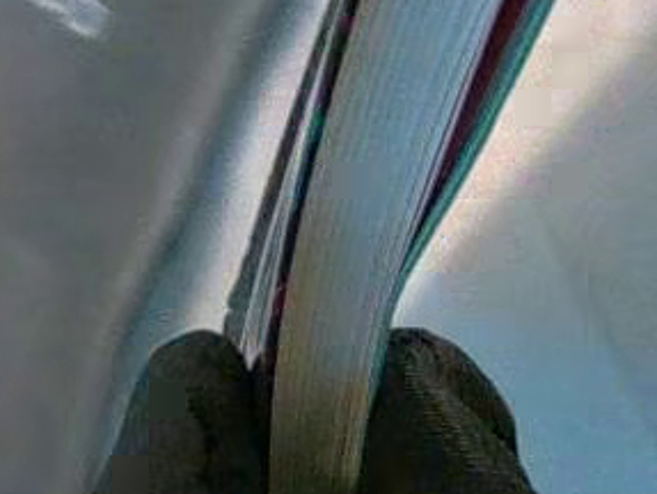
The page block at x=406, y=147 has a depth from the camera of 7 cm.
Depth-wise, the spot at pixel x=5, y=179 exceeds the spot at pixel x=472, y=3 by 22 cm.
The spot at pixel x=385, y=220 has a depth from the camera of 7 cm.
Seen from the camera, the spot at pixel x=385, y=396 lies at a depth of 7 cm.
The camera is separated from the spot at pixel x=307, y=405 by 7 cm.
Straight-line distance, the page block at x=406, y=147 to the spot at pixel x=637, y=360: 17 cm.
